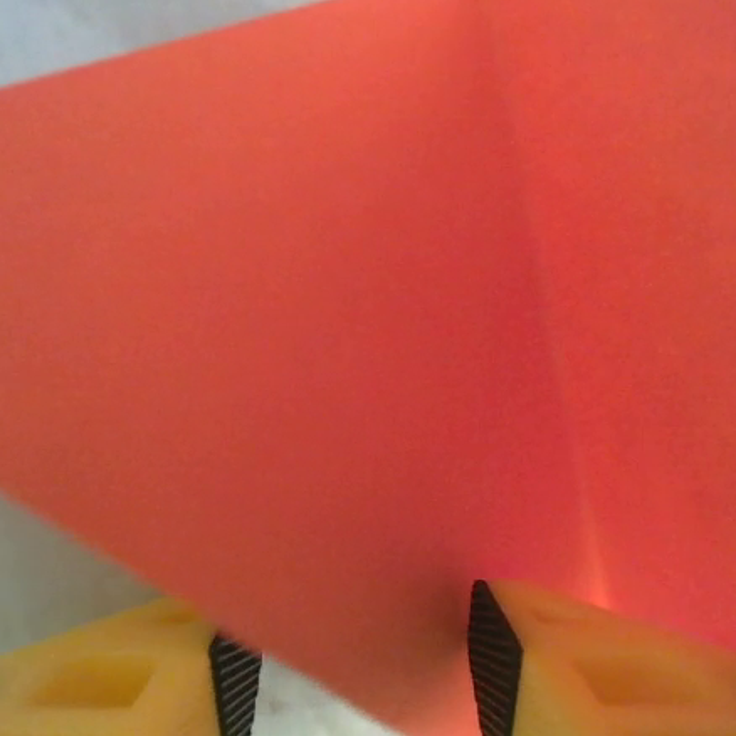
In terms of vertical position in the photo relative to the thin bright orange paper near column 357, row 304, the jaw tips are further down.
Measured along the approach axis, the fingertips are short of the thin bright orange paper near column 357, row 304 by 1.9 centimeters.
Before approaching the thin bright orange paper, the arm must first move 0.1 centimeters left and 3.9 centimeters up.
